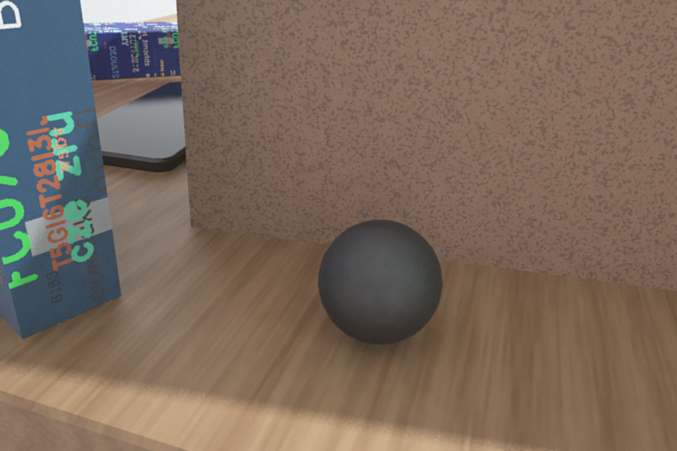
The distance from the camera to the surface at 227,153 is twenty-five centimetres.
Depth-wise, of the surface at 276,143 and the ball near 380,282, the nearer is the ball near 380,282.
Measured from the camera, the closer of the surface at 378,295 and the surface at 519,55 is the surface at 378,295.
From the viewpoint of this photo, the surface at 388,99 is twenty-three centimetres away.
